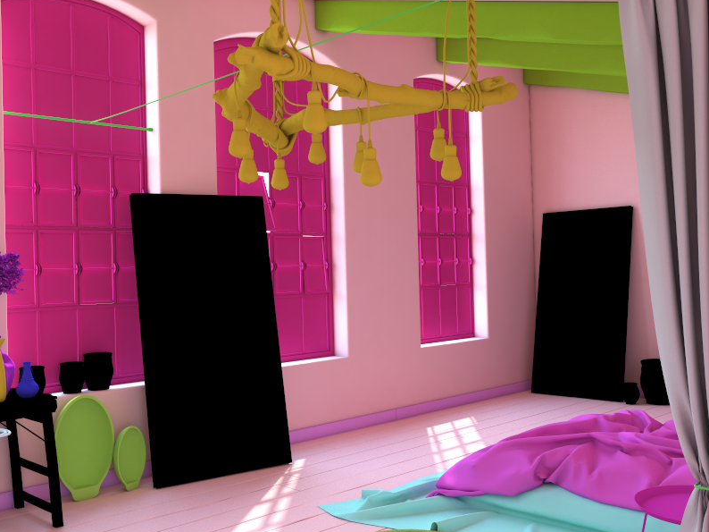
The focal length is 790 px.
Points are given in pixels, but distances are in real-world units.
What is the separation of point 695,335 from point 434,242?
246 inches

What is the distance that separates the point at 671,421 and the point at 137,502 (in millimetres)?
3840

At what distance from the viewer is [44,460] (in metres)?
5.56

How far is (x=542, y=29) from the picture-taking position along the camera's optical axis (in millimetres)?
5780

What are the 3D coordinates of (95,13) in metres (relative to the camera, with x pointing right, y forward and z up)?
(-2.03, 6.14, 1.97)

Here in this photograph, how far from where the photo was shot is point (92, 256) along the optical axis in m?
6.08

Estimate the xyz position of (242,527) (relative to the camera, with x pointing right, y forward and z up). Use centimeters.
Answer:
(-69, 486, -160)

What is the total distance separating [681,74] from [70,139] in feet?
14.9

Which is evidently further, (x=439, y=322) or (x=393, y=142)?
(x=439, y=322)

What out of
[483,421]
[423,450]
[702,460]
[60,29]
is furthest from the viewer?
[483,421]

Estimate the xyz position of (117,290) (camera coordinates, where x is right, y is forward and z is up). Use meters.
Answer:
(-1.87, 6.21, -0.19)

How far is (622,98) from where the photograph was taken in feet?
30.3

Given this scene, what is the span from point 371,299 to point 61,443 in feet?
11.1

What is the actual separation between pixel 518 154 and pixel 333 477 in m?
5.39

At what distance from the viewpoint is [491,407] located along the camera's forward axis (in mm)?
8768

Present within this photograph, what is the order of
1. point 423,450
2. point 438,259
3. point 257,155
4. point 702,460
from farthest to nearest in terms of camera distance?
point 438,259 → point 257,155 → point 423,450 → point 702,460

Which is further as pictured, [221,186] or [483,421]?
[483,421]

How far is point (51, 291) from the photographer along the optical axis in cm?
584

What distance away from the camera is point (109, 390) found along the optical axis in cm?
594

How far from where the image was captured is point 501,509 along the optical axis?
16.5ft

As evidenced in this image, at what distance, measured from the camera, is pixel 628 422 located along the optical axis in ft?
18.8

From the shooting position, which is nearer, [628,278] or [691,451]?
[691,451]

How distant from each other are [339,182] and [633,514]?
4.34m
